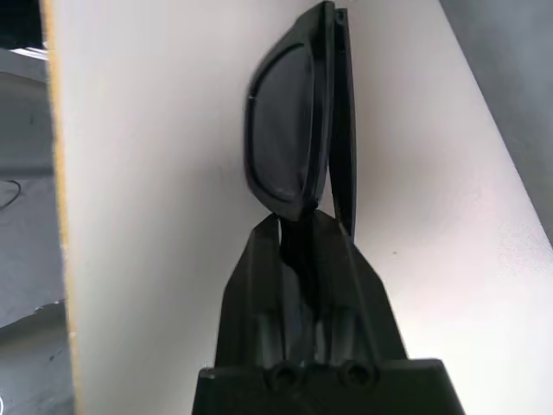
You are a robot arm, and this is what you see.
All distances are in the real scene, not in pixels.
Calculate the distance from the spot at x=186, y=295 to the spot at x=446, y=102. 0.141 m
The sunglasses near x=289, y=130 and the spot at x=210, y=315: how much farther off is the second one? 0.031 m
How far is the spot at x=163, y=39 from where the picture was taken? 0.142 m
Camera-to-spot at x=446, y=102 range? 0.149 m
